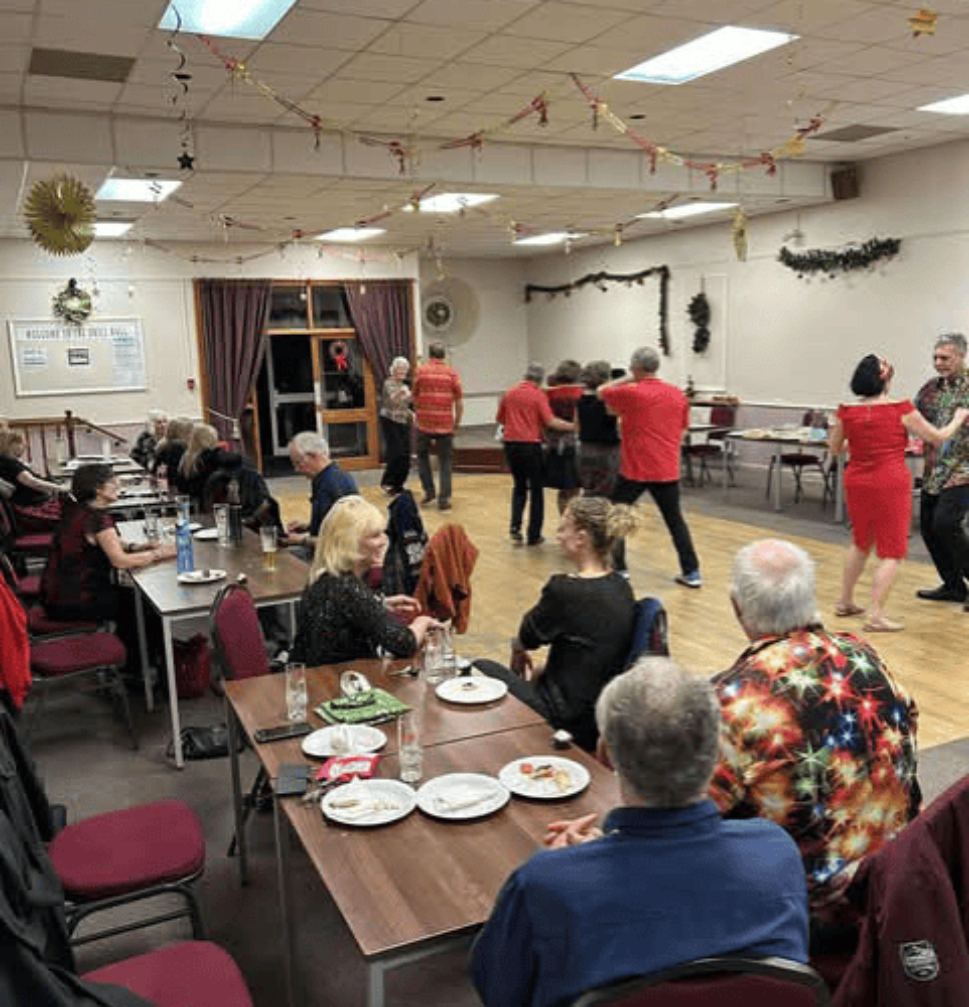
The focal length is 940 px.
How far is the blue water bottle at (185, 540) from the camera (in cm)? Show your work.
Edge pixels: (182, 496), (185, 573)
Real size ≈ 36.1 cm
Size in pixels = √((185 - 182)² + (573 - 496)²) = 77 px
Distance = focal length · real size / size in pixels = 940 · 36.1 / 77 = 440.7 cm
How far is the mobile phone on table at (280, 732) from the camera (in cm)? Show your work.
Edge pixels: (254, 738), (311, 727)
Real size ≈ 15.0 cm
Size in pixels = √((311 - 254)² + (738 - 727)²) = 58 px
Distance = focal length · real size / size in pixels = 940 · 15.0 / 58 = 243.1 cm
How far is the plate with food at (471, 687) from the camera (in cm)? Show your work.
Edge pixels: (435, 692), (507, 686)
Real size ≈ 20.5 cm
Size in pixels = √((507 - 435)² + (692 - 686)²) = 72 px
Distance = focal length · real size / size in pixels = 940 · 20.5 / 72 = 267.6 cm
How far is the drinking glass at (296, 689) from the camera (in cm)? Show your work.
Edge pixels: (296, 664), (296, 723)
Real size ≈ 15.9 cm
Size in pixels = 723 - 664 = 59 px
Distance = focal length · real size / size in pixels = 940 · 15.9 / 59 = 253.3 cm
